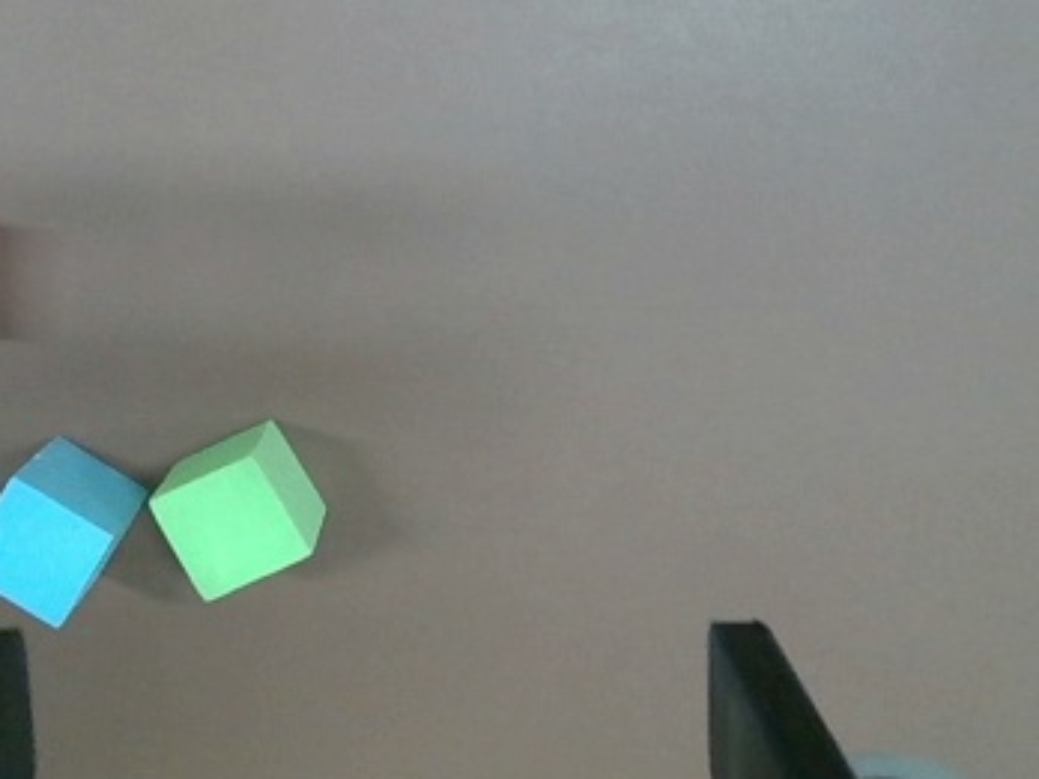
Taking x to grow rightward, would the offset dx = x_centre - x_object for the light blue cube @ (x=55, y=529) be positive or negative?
positive
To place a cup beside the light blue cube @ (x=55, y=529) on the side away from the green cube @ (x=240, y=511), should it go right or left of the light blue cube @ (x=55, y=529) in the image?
left
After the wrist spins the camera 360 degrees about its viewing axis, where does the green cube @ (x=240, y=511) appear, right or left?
left
